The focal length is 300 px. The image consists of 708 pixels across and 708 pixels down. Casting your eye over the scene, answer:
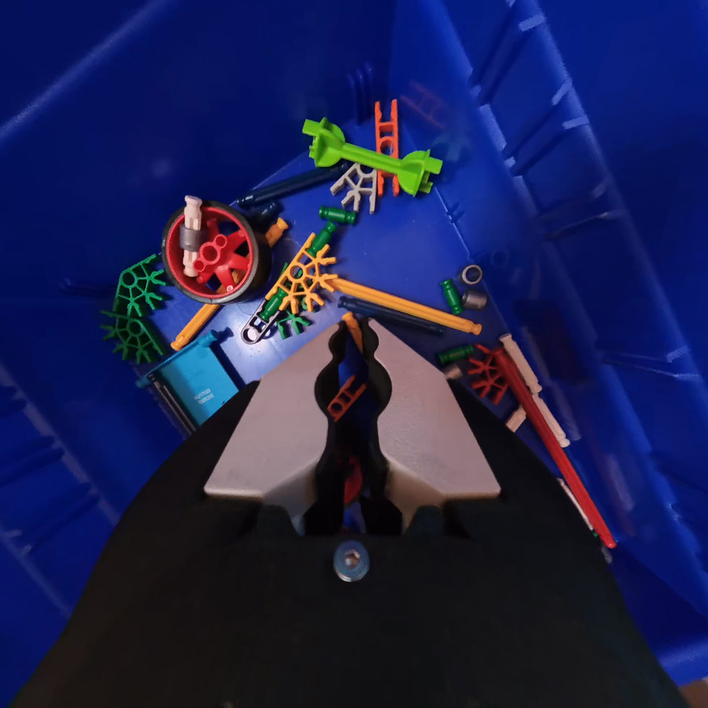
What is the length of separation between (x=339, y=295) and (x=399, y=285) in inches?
1.23

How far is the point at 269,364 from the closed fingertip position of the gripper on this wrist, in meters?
0.051

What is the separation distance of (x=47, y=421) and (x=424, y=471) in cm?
14.7

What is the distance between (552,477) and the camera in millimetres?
67

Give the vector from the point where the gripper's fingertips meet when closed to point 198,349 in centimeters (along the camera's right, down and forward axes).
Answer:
(-8.0, 1.3, 0.2)

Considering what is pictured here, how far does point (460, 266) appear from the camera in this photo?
0.146 m

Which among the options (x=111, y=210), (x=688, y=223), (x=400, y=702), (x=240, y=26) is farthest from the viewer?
(x=111, y=210)

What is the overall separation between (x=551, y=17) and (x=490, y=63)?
21 millimetres

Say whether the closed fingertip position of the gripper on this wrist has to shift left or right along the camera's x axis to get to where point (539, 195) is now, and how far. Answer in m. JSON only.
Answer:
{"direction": "right", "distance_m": 0.056}

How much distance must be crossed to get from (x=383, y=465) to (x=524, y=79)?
102 millimetres

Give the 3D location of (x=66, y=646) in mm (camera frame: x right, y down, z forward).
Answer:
(-42, 43, 43)

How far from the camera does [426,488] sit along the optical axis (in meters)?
0.064

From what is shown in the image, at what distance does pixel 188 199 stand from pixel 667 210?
14.5 centimetres

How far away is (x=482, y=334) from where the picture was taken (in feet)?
0.496

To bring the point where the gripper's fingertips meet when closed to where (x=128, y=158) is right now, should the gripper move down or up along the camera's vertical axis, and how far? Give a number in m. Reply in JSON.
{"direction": "up", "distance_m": 0.048}

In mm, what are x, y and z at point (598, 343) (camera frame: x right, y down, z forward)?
(83, -4, 100)

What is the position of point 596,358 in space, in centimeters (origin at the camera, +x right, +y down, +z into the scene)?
(8.6, 0.2, 10.5)

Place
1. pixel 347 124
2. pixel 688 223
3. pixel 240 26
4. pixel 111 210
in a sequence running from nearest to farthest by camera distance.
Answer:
pixel 688 223, pixel 240 26, pixel 111 210, pixel 347 124

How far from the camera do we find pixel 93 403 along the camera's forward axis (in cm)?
13.6

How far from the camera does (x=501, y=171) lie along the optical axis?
98 millimetres

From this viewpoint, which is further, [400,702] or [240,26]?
[240,26]

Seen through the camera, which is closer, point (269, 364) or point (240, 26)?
point (240, 26)

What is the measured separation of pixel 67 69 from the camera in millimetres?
70

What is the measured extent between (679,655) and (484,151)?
214 millimetres

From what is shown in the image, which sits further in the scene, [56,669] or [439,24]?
[439,24]

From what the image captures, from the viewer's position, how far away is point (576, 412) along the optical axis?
13.4 cm

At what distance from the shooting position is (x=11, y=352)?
11.8 centimetres
